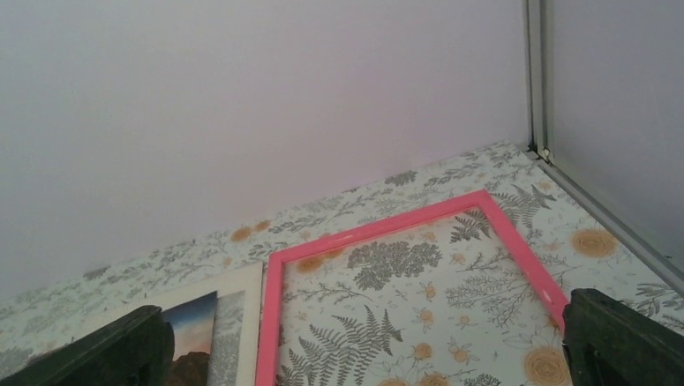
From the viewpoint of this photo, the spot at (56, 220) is 667 millimetres away.
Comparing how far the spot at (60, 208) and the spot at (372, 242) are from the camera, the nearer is the spot at (372, 242).
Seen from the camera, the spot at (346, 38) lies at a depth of 539 millimetres.
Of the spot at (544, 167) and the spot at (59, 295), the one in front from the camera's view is the spot at (544, 167).
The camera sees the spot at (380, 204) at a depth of 624 millimetres.
